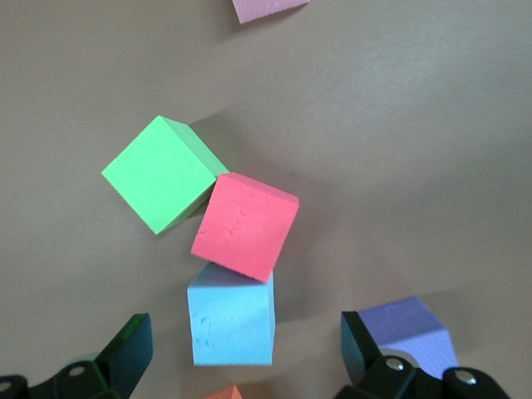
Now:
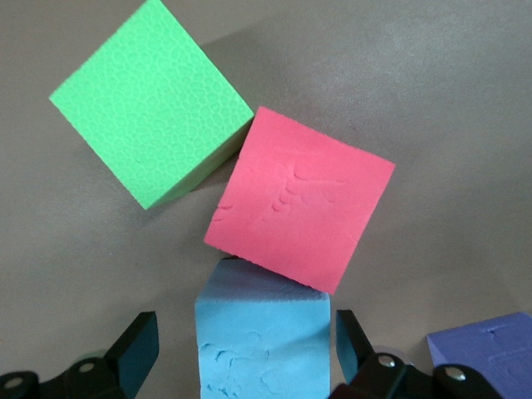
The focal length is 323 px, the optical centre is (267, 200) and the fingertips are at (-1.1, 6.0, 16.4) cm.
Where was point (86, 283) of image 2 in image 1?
[119, 282]
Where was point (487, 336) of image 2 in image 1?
[386, 312]
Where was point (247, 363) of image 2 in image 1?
[219, 325]
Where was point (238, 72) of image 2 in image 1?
[215, 140]
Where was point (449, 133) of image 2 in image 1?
[355, 175]
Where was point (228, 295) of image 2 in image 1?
[207, 284]
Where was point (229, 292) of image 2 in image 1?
[208, 282]
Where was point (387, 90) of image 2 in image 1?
[313, 149]
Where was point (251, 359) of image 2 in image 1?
[221, 323]
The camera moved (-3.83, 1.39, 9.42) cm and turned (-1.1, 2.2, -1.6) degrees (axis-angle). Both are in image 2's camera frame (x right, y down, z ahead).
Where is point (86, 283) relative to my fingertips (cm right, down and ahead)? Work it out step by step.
Same point in image 1: (119, 282)
Lens distortion: small
With the camera's turn undone = (119, 282) rotated by (1.1, -2.2, 1.6) degrees = (102, 273)
Parallax in x = 102 - 86 = 16 px
Pixels from centre = 102 - 267 = -165 px
Depth = (focal length · move right - pixels from centre · move ahead) / parallax = (323 · (-3.83) - (-165) · 9.42) / 16 = (-1237.09 - (-1554.3)) / 16 = 317.21 / 16 = 19.8 cm
Right of the camera = (x - centre x) · depth / focal length = (86 - 267) · 19.8 / 323 = -11.1 cm
Down from the camera = (y - centre y) · depth / focal length = (283 - 200) · 19.8 / 323 = 5.1 cm
From the fingertips = (right, down, depth) - fingertips = (-11.1, 5.1, 19.8) - (-1.1, 6.0, 16.4) = (-10.0, -0.9, 3.4) cm
Between the fingers? no
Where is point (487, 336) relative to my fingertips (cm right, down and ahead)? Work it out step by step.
Same point in image 1: (386, 312)
Lens distortion: small
With the camera's turn undone = (386, 312) rotated by (1.1, -2.2, 1.6) degrees = (368, 307)
Parallax in x = 368 - 487 = -119 px
Pixels from centre = 368 - 267 = 101 px
Depth = (focal length · move right - pixels from centre · move ahead) / parallax = (323 · (-3.83) - 101 · 9.42) / (-119) = (-1237.09 - 951.42) / (-119) = -2188.51 / (-119) = 18.4 cm
Right of the camera ≈ 12.7 cm
Down from the camera ≈ 7.8 cm
From the fingertips = (right, down, depth) - fingertips = (12.7, 7.8, 18.4) - (-1.1, 6.0, 16.4) = (13.8, 1.8, 2.0) cm
Between the fingers? no
